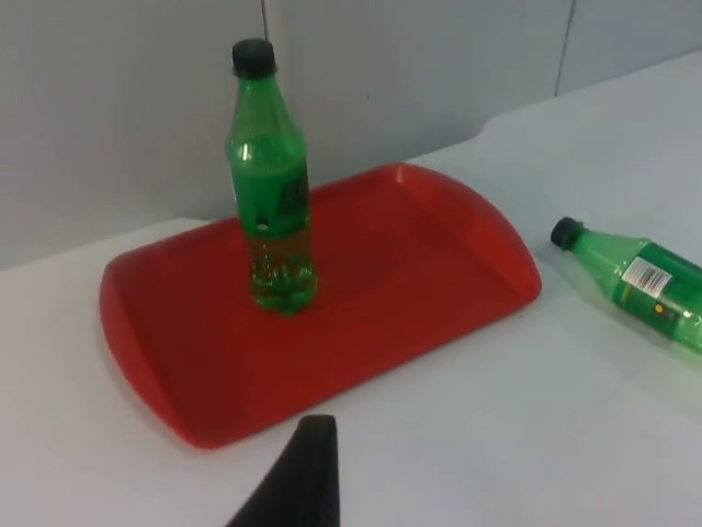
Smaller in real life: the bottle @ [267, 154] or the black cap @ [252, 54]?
black cap

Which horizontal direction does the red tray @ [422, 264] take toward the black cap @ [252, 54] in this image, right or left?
left

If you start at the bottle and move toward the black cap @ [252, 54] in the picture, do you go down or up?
up

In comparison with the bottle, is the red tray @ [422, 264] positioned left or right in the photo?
right

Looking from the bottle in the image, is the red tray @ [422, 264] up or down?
down

